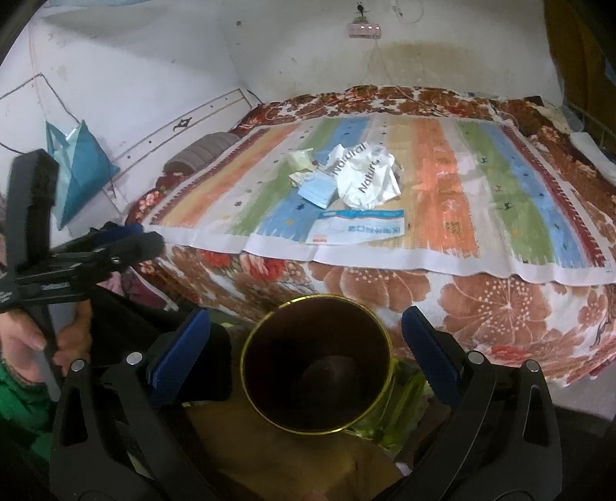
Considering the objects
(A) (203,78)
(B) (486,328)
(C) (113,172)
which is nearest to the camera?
(B) (486,328)

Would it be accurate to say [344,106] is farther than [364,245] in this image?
Yes

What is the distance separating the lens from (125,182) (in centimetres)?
87.2

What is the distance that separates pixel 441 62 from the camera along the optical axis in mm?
818

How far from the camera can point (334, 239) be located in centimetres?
41.7

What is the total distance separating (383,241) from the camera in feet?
1.267

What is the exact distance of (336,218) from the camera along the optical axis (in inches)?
18.00

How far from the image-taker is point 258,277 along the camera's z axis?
0.474 m

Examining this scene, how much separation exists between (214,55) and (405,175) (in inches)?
61.01

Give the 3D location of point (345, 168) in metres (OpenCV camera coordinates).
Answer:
(0.075, -0.142, 0.430)

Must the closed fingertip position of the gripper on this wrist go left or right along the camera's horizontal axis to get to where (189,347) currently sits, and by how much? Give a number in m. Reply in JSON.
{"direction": "left", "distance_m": 0.054}

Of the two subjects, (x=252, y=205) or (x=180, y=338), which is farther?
(x=252, y=205)

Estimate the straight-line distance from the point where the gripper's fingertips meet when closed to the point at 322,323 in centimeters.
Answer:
35.9

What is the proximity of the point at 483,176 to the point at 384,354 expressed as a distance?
495 mm

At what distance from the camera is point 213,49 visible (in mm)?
1120

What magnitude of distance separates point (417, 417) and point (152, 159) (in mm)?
1469

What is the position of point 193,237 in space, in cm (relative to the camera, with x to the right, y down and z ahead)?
(-28.8, -1.6, 56.3)

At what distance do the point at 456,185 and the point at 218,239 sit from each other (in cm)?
57.3

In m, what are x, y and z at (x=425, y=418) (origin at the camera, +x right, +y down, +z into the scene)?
(0.262, 0.383, 0.364)

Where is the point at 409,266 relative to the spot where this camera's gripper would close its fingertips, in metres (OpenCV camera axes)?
(0.158, -0.002, 0.208)

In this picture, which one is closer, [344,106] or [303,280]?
[303,280]

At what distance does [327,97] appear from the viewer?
121.2 centimetres

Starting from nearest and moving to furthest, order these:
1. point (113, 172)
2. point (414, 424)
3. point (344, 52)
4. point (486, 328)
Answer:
point (486, 328), point (414, 424), point (113, 172), point (344, 52)

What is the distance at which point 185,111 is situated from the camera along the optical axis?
43.55 inches

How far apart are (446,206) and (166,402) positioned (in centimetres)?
50.7

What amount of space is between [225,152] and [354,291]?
949 millimetres

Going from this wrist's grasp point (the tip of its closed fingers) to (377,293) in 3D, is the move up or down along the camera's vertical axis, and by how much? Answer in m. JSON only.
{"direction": "down", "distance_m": 0.042}
